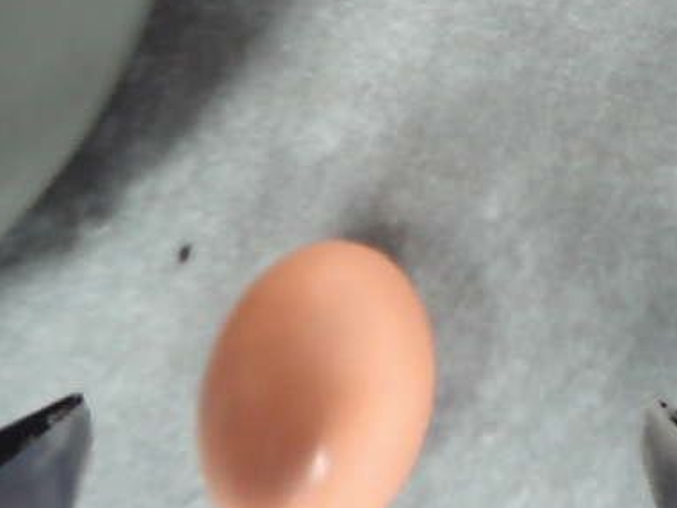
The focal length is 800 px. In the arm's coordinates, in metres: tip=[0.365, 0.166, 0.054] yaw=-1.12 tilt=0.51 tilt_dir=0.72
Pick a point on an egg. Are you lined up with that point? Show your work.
Egg: at (318, 400)
Where the gripper would land: (386, 415)
Offset right in the picture ≈ -0.011 m
Offset up in the picture ≈ 0.002 m
Picture right, in the arm's axes = (cos(yaw), sin(yaw)) = (cos(-1.12), sin(-1.12)) = (0.436, -0.900)
Picture up, in the arm's axes = (-sin(yaw), cos(yaw)) = (0.900, 0.436)
Move = offset right · picture right + offset up · picture up = -0.011 · (0.436, -0.900) + 0.002 · (0.900, 0.436) = (-0.003, 0.011) m
Target = tip + move = (0.365, 0.166) + (-0.003, 0.011) = (0.362, 0.177) m
Distance to move = √((-0.003)² + 0.011²) = 0.011 m
Lined up (within 0.02 m)? 0.011 < 0.02, so yes
